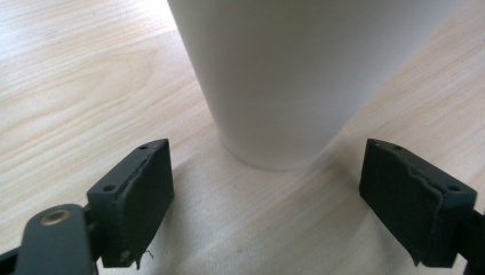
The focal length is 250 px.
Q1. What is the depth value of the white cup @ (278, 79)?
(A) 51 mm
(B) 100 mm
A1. (A)

